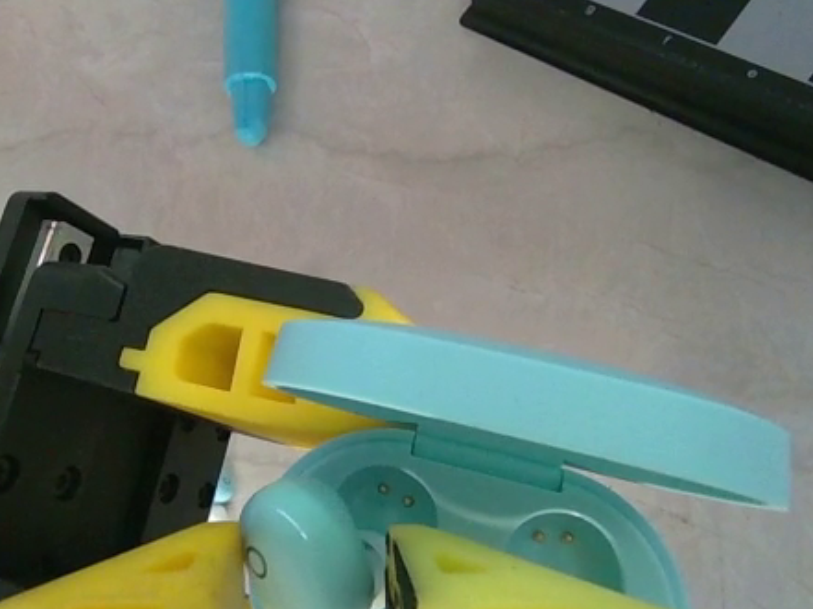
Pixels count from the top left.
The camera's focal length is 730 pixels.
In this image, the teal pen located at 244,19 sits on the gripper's left.
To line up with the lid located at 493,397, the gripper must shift right.
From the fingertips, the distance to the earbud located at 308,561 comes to 0.006 m.
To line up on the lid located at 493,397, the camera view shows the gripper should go up.
